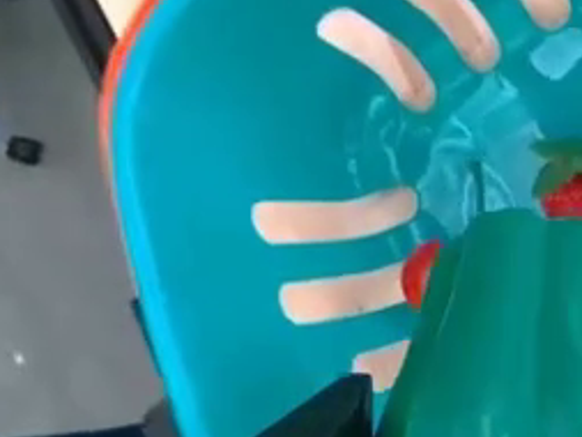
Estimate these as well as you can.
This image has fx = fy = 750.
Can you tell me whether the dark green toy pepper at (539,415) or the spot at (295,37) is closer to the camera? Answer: the dark green toy pepper at (539,415)
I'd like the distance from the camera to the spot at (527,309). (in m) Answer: 0.09 metres
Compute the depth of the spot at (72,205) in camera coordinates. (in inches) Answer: 64 inches
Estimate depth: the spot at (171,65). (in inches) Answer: 9 inches
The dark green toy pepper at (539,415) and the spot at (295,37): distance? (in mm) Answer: 171 millimetres
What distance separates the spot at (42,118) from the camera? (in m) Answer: 1.68 metres
